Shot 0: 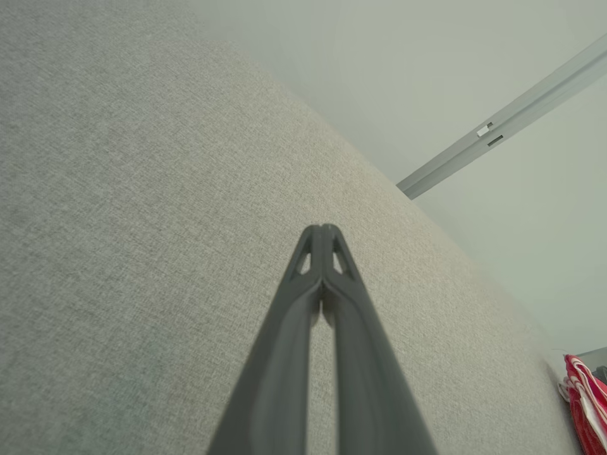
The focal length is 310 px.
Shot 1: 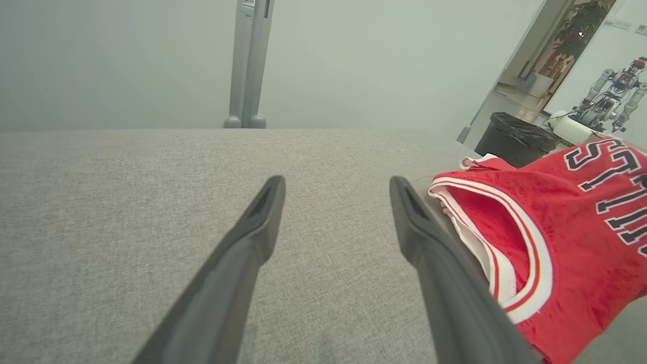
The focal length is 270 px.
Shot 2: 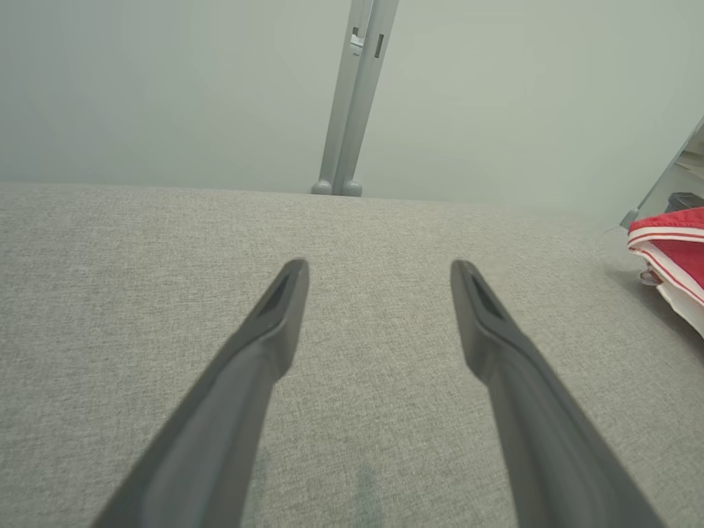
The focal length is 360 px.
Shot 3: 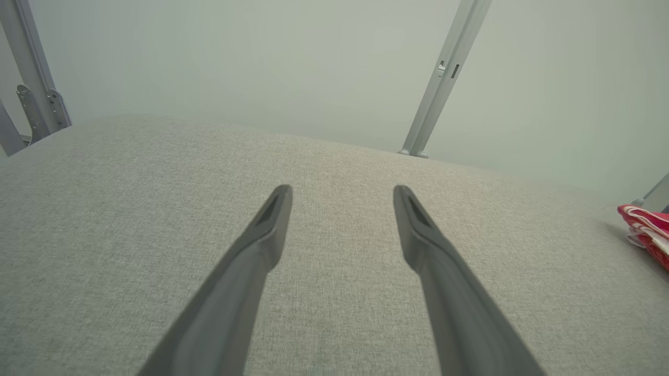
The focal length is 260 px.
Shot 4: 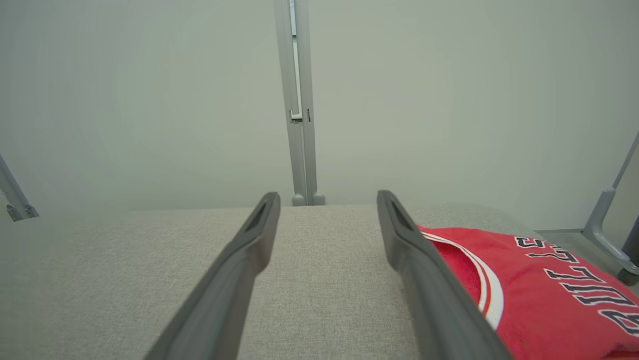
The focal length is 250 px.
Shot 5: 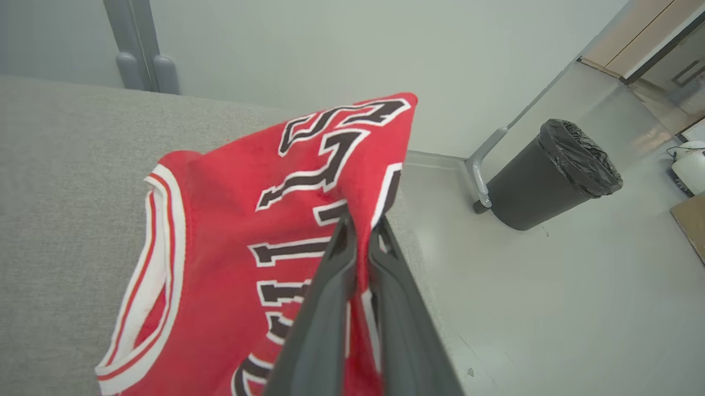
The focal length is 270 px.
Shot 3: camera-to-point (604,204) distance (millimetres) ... 476
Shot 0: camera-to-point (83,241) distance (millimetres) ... 150
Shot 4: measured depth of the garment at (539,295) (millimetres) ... 212
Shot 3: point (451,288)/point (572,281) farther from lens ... point (572,281)
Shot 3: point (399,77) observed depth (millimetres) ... 654
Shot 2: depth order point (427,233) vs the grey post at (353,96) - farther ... grey post at (353,96)
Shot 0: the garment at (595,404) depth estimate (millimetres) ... 404
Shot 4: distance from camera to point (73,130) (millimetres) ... 707
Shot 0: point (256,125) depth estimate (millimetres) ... 285
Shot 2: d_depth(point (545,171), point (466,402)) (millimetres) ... 646
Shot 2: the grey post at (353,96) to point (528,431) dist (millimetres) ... 623
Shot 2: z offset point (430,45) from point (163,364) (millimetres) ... 407
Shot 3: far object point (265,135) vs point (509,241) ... point (265,135)
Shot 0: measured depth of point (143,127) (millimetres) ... 203
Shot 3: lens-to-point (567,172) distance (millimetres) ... 847
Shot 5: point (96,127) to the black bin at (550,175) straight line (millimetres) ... 997
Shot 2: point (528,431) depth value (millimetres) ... 61
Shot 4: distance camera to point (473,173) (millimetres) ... 734
